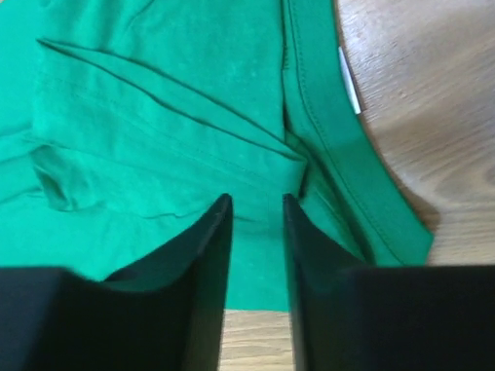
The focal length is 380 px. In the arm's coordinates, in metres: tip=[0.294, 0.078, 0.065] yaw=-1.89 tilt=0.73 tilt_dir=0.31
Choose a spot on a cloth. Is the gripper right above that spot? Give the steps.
Cloth: pixel (155, 77)
Going straight down, the gripper lands at: (301, 169)
Offset right in the image ≈ -0.087 m
Offset up in the image ≈ 0.042 m
Image right, in the arm's axes = (cos(yaw), sin(yaw)) = (cos(-1.89), sin(-1.89)) = (-0.314, -0.949)
Image up, in the arm's axes = (-sin(yaw), cos(yaw)) = (0.949, -0.314)
Move = offset right · image right + offset up · image up = -0.087 · (-0.314, -0.949) + 0.042 · (0.949, -0.314) = (0.067, 0.069) m
Goal = tip + move = (0.294, 0.078) + (0.067, 0.069) = (0.361, 0.147) m
Length of the move = √(0.067² + 0.069²) = 0.096 m
Lined up (within 0.02 m)? 0.096 ≥ 0.02, so no
